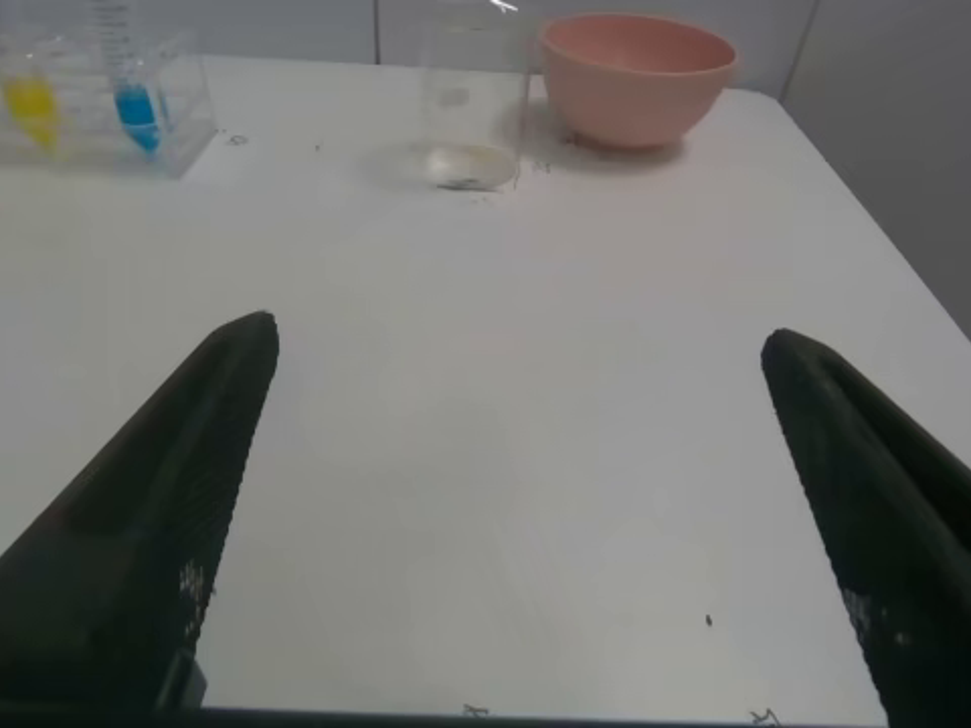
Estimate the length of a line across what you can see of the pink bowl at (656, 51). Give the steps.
Physical span ≈ 12.6 cm
Opposite edges: (547, 81), (727, 81)
Span in pixels = 727 - 547 = 180 px
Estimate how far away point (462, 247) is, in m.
0.402
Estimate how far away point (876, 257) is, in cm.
41.3
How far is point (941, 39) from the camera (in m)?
0.597
